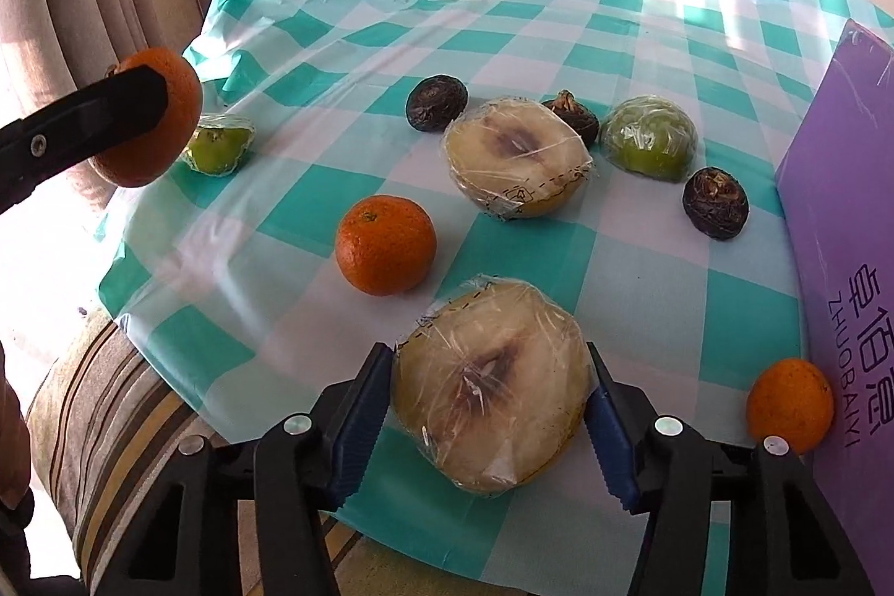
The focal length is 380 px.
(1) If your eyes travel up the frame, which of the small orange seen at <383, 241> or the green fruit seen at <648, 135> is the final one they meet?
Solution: the green fruit
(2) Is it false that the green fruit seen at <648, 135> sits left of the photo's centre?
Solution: yes
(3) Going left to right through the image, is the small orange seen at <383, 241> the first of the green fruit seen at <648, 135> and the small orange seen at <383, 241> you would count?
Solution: yes
